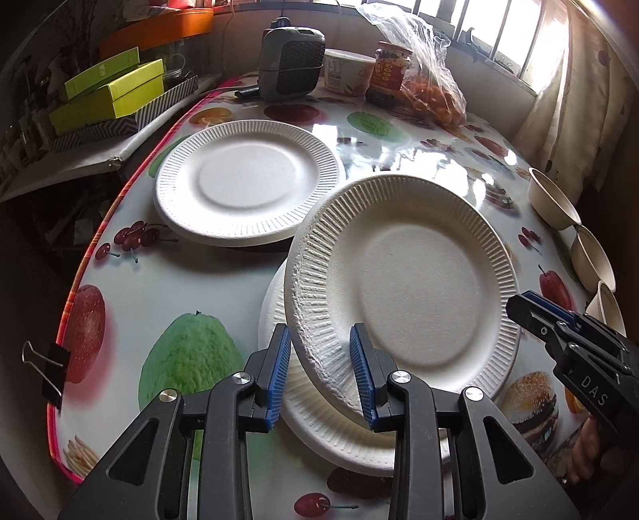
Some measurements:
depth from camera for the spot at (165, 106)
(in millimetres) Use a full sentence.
The spot at (165, 106) lies at roughly 313 millimetres from the camera.
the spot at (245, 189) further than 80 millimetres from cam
Yes.
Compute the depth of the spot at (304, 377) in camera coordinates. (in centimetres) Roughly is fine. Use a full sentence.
The estimated depth of the spot at (304, 377) from the camera is 12 centimetres.
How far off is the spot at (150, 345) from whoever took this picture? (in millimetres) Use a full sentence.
Seen from the camera, the spot at (150, 345) lies at a depth of 123 millimetres.
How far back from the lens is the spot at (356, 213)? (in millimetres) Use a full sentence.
Relative to the camera, the spot at (356, 213) sits at a depth of 150 millimetres.
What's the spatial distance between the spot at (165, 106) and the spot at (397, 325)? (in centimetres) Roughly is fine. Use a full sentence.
The distance separating the spot at (165, 106) and the spot at (397, 325) is roughly 50 centimetres.
